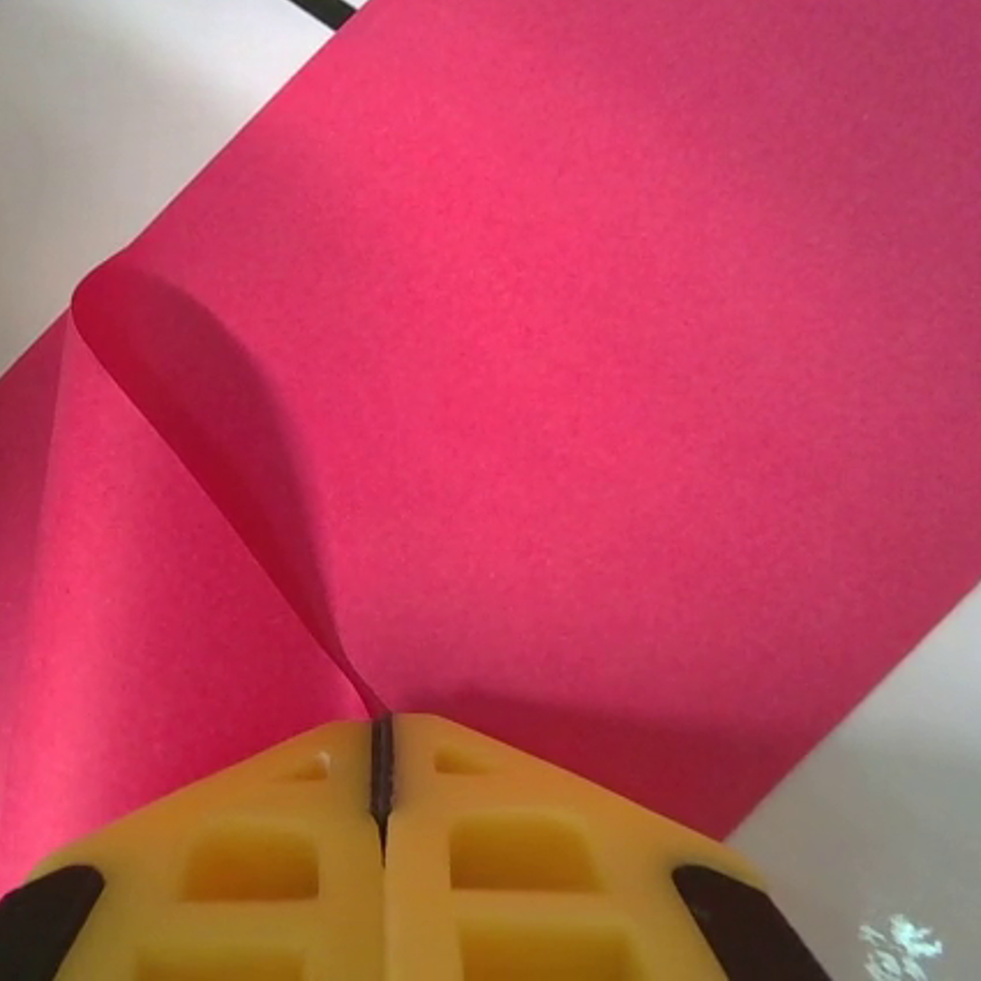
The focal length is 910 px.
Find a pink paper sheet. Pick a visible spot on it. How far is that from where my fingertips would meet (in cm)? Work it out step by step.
Where the fingertips would meet: pixel (384, 773), depth ≈ 9.3 cm
Pink paper sheet: pixel (619, 347), depth ≈ 10.1 cm
Ahead = object depth - fingertip depth = 10.1 - 9.3 = 0.8 cm
Right of the fingertips ≈ 2.6 cm
Down from the fingertips ≈ -4.4 cm
Straight-line distance = √(ahead² + right² + down²) = √(0.8² + 2.6² + (-4.4)²) = 5.2 cm
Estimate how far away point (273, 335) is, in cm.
11.0
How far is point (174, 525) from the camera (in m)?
0.10
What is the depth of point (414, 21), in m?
0.12
